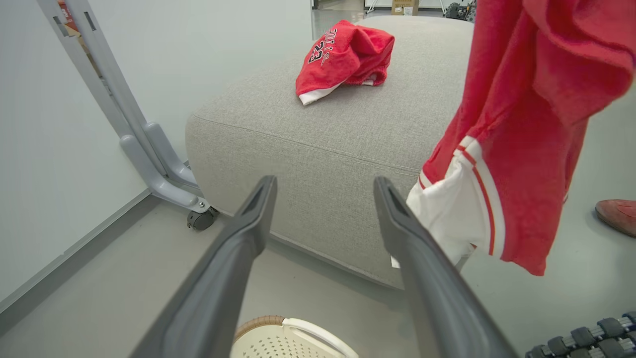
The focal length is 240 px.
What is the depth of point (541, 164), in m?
0.179
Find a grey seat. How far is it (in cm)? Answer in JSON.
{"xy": [363, 134], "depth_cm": 33.8}
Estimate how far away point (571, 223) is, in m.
0.589
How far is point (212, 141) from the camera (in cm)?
43.1
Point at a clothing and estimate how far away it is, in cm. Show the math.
Pixel: (348, 58)
Edge pixels: (302, 68), (393, 44)
Apparent span = √((393 − 302)² + (68 − 44)²) = 94 px
True span ≈ 14.7 cm
Depth = focal length × true span ÷ apparent span = 240 × 14.7 ÷ 94 = 37.5 cm
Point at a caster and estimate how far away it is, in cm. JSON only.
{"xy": [199, 219], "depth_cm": 62.3}
